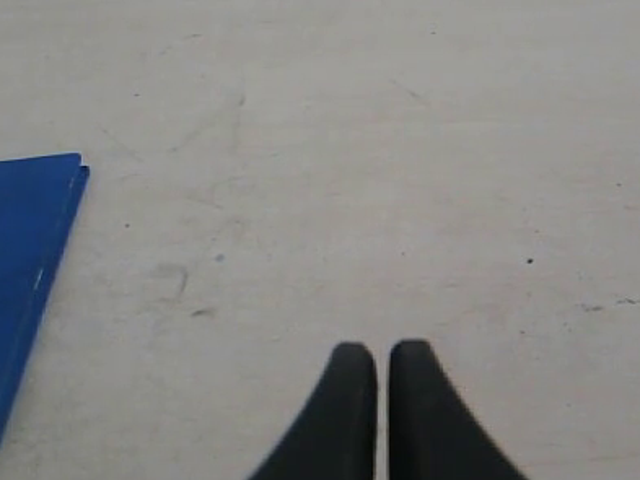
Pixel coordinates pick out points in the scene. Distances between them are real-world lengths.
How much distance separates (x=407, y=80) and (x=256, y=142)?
0.10 meters

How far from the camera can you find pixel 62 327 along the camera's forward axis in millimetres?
380

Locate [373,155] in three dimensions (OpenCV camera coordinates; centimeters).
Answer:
(2.9, -4.6, 43.7)

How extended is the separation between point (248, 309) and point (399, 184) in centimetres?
10.6

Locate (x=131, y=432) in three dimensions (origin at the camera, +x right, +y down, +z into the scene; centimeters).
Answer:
(-7.3, 7.4, 32.9)

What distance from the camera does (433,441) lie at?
8.7cm

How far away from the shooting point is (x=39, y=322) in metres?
0.38

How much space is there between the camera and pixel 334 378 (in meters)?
0.10

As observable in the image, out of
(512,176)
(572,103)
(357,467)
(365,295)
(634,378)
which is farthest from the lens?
(572,103)

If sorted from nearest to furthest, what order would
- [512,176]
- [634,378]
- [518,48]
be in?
1. [634,378]
2. [512,176]
3. [518,48]

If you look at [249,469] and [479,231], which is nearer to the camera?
[249,469]

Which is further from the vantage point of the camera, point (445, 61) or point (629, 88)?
point (445, 61)

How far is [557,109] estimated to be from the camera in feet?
1.45

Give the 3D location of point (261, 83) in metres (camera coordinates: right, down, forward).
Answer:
(-0.038, -0.101, 0.515)

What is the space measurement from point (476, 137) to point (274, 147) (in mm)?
115

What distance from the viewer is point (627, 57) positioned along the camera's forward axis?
18.44 inches

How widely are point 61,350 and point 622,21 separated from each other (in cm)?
38.5

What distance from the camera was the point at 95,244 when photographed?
1.381 ft

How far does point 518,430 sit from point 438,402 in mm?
214

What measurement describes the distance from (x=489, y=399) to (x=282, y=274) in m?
0.12

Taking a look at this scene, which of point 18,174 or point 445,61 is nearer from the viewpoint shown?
point 18,174

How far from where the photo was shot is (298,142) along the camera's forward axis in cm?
45.8

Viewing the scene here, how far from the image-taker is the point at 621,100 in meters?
0.44
